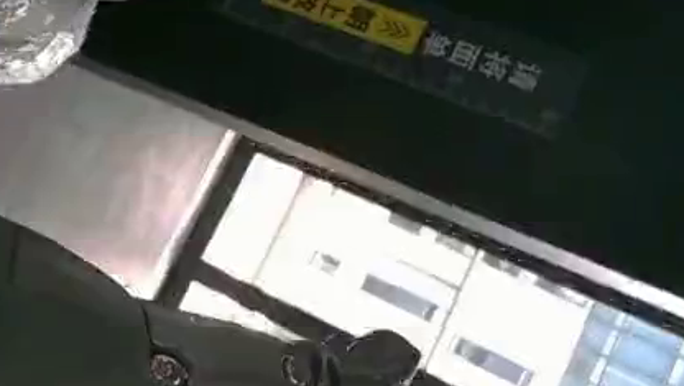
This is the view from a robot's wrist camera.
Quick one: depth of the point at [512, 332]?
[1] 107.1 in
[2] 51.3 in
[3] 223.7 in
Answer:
1
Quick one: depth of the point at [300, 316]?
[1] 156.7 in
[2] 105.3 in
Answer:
2
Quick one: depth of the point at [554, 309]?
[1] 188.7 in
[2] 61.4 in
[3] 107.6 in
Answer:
3
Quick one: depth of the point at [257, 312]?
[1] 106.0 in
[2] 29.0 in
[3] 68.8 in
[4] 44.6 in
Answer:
1
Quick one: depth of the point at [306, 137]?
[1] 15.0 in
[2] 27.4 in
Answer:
1
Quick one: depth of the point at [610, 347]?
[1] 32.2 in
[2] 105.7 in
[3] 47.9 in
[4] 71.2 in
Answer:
2
